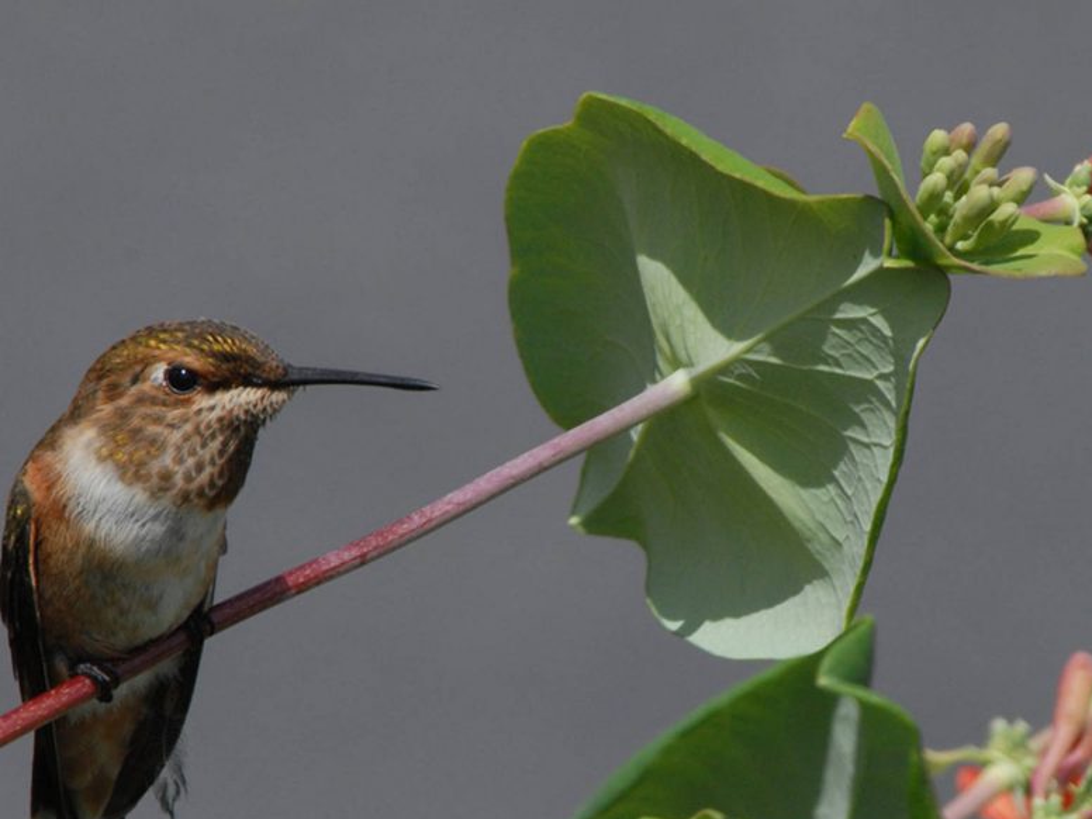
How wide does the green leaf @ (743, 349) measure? 4.3cm
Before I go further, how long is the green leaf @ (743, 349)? 6.2cm
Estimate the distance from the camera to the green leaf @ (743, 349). 32.7cm
